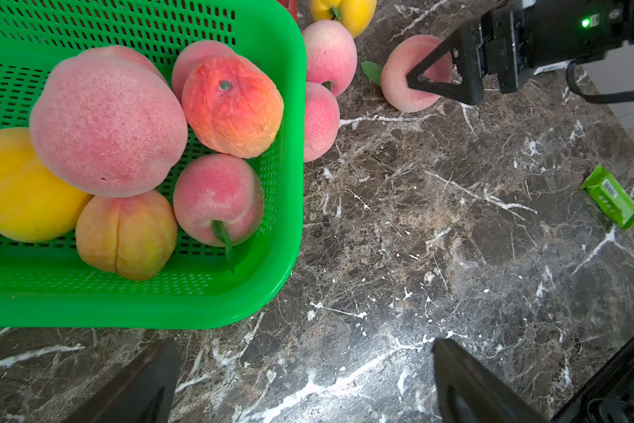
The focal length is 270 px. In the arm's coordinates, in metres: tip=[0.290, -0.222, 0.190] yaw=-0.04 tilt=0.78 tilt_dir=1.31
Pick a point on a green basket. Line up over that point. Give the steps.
Green basket: pixel (296, 137)
Going straight down, the gripper lands at: (266, 309)
Offset right in the picture ≈ 0.012 m
Offset up in the picture ≈ 0.128 m
Picture right, in the arm's axes = (cos(yaw), sin(yaw)) = (cos(-0.04), sin(-0.04)) = (0.999, -0.040)
Picture up, in the arm's axes = (-sin(yaw), cos(yaw)) = (0.040, 0.999)
Move = offset right * picture right + offset up * picture up = 0.012 * (0.999, -0.040) + 0.128 * (0.040, 0.999) = (0.017, 0.127) m
Goal = tip + move = (0.290, -0.222) + (0.017, 0.127) = (0.307, -0.095) m
Distance to move = sqrt(0.017^2 + 0.127^2) = 0.128 m
Already lined up (within 0.02 m)? 0.128 >= 0.02, so no
